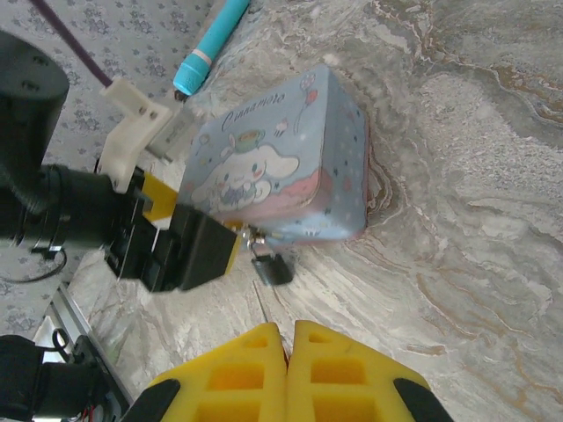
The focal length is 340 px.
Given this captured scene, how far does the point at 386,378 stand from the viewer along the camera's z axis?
0.206 feet

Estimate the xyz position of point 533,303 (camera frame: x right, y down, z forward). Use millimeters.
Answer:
(142, 52, 193)

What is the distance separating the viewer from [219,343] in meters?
0.340

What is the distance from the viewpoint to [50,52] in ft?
1.995

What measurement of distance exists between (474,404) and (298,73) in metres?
0.380

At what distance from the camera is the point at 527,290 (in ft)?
0.647

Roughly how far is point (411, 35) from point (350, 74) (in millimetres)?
68

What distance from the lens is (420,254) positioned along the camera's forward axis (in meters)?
0.245

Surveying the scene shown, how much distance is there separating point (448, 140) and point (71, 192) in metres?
0.272

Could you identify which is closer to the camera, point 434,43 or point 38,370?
point 434,43

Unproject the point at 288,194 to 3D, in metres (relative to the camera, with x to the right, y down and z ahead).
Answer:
(0.004, -0.011, 0.234)

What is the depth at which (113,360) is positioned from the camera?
0.451 metres

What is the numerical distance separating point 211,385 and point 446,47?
0.334 m

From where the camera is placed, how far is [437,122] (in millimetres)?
277

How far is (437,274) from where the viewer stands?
0.763ft

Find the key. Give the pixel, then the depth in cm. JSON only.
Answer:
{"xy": [261, 304], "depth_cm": 32.3}

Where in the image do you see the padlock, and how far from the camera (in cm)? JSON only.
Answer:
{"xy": [271, 266], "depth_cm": 29.5}

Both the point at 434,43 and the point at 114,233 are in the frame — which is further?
the point at 434,43

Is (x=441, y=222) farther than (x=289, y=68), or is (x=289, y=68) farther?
(x=289, y=68)
